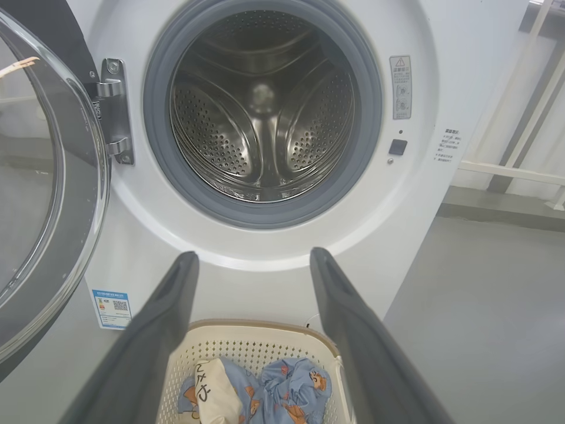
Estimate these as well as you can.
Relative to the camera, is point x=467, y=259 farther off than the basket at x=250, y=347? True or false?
true
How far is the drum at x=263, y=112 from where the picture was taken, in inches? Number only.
17.0
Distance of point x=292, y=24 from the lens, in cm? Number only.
36.0
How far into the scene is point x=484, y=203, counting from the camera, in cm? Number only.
142.9
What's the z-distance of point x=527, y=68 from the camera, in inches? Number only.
50.1
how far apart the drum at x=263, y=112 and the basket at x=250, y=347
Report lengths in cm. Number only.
41.4
